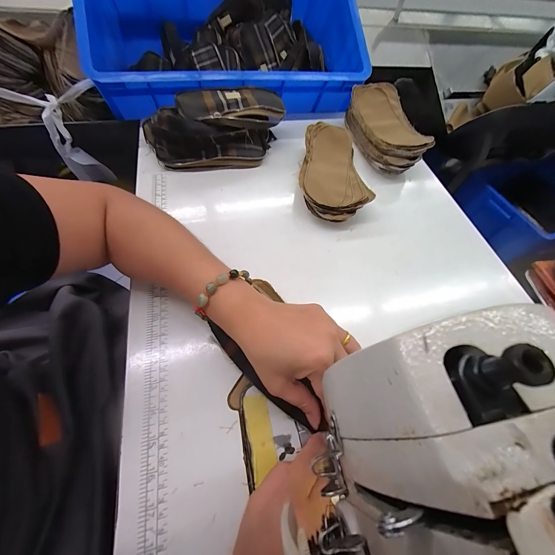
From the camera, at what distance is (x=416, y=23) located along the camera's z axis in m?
0.788

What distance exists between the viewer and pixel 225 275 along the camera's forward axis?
0.833ft

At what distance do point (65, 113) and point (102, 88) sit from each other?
4.58 inches

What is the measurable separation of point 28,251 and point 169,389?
175 millimetres

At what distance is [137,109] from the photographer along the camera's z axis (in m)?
0.481

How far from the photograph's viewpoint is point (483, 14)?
32.32 inches

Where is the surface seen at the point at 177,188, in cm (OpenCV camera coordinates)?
(-16.4, -14.5, 41.5)

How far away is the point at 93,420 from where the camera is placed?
314mm

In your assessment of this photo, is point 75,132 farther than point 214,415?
Yes

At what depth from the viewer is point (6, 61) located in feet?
1.479

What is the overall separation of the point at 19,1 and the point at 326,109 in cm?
75.2

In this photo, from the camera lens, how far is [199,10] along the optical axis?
0.751 metres

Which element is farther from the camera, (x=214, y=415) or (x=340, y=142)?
(x=340, y=142)

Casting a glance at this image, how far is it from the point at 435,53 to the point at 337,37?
36.7cm

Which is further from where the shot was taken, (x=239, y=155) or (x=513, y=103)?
(x=513, y=103)

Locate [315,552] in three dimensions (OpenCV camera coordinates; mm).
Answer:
(18, 135, 124)

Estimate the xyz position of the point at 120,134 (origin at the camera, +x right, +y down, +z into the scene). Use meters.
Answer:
(-0.314, -0.286, 0.507)

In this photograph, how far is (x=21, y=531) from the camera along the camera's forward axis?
271mm

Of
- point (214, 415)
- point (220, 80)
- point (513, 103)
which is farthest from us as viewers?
point (513, 103)

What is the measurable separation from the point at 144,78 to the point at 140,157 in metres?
0.134

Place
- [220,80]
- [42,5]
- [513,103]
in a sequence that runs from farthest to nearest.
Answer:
[513,103] > [42,5] > [220,80]

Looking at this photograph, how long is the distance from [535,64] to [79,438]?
4.206ft

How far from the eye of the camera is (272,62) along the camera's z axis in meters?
0.595
